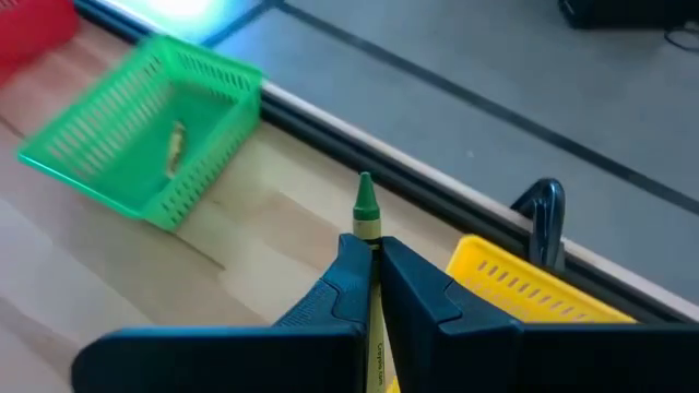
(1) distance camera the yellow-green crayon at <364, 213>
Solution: 0.108 metres
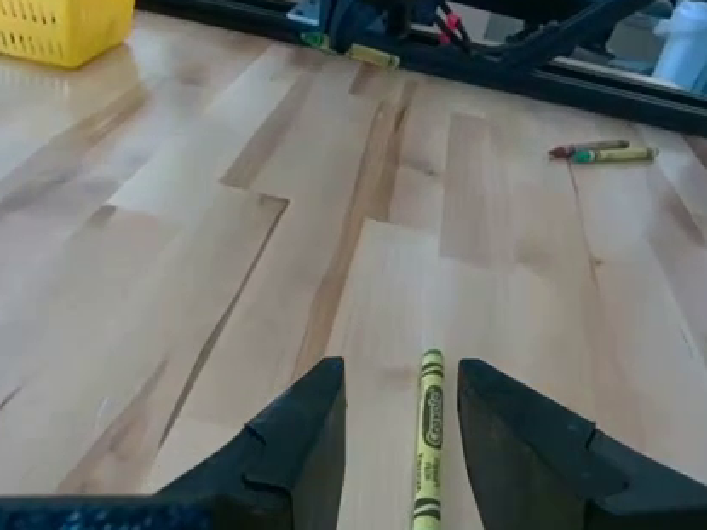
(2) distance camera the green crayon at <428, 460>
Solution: 0.186 metres
